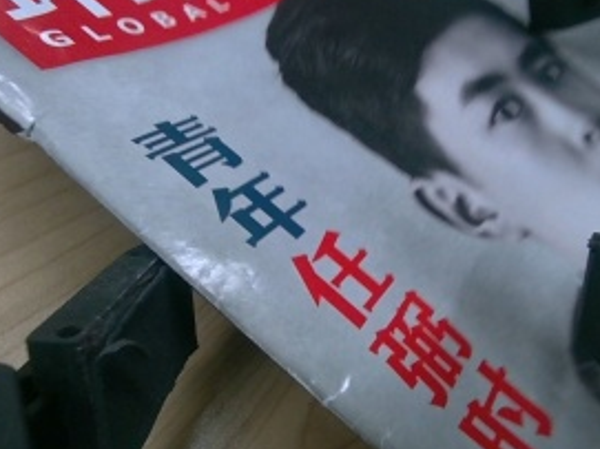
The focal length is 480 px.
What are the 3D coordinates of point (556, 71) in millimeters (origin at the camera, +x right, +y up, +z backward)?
(88, 53, -159)

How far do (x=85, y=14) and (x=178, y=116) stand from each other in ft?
0.12

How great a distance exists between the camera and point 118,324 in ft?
0.23

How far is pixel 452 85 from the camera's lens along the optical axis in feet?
0.45

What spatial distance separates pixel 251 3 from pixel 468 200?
0.08 meters

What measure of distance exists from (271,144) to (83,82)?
39mm

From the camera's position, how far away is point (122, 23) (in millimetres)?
115

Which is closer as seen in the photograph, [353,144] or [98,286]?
[98,286]

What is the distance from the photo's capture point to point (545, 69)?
158mm

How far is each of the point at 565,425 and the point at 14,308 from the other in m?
0.12

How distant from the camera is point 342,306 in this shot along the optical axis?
0.09m

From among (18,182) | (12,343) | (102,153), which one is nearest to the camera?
(102,153)

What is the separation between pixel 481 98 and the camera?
0.449ft

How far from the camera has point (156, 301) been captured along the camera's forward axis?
0.263 ft

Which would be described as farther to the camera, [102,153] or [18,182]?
[18,182]

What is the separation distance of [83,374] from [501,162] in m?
0.10

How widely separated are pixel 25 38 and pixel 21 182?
52 millimetres

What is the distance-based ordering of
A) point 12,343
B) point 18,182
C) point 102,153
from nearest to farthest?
point 102,153 < point 12,343 < point 18,182

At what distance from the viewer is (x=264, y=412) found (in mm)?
120

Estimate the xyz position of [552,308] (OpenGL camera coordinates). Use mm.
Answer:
(52, -17, -94)

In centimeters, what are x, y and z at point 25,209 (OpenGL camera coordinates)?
(-7.5, 0.4, -13.6)

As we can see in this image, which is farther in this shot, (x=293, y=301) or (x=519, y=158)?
(x=519, y=158)

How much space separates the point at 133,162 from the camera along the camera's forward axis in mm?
92
